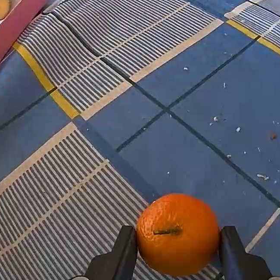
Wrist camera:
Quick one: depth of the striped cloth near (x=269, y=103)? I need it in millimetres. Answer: 177 mm
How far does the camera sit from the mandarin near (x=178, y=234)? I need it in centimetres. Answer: 10.8 cm
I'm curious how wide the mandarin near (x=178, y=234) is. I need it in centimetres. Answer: 3.6 cm
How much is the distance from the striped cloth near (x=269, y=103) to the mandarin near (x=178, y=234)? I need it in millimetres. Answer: 120 mm
